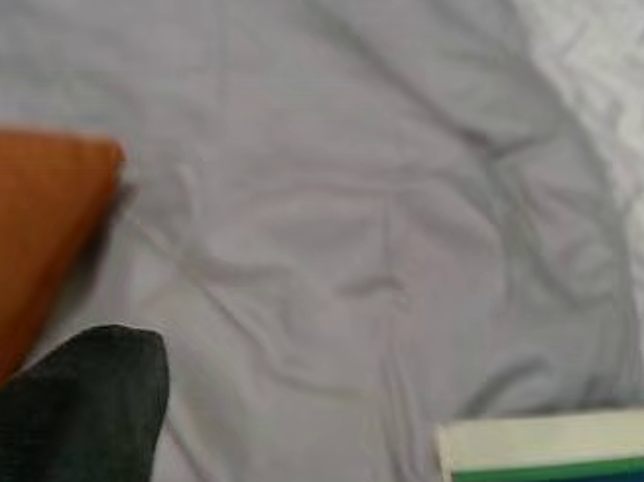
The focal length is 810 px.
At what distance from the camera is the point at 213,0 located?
0.49 metres

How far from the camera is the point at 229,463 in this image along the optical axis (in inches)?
11.45

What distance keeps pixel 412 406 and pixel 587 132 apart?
199 millimetres

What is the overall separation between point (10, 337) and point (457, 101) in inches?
9.13

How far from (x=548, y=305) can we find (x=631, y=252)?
83mm

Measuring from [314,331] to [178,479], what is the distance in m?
0.08

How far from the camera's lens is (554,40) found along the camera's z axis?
46.7 cm

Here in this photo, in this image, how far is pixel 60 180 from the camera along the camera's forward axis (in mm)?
361

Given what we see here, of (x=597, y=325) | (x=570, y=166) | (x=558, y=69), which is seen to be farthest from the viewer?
(x=558, y=69)

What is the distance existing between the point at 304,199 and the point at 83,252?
10.7 cm

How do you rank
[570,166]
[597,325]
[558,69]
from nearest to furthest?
[597,325] → [570,166] → [558,69]

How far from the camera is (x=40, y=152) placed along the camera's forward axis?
36.6 cm

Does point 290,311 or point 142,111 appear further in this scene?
point 142,111

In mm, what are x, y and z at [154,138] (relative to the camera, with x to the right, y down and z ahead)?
(-89, -54, 435)

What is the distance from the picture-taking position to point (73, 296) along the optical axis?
1.188ft

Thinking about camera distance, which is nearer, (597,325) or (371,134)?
(597,325)

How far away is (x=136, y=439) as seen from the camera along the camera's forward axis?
0.09 m

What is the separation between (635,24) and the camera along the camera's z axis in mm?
462

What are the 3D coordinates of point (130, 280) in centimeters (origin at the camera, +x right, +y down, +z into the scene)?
(-8.7, 1.8, 36.7)

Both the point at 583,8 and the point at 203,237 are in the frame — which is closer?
the point at 203,237

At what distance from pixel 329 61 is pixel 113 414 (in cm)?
36.6

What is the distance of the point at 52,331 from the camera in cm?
34.8

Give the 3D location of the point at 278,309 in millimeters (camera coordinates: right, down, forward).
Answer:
(-18, 29, 340)
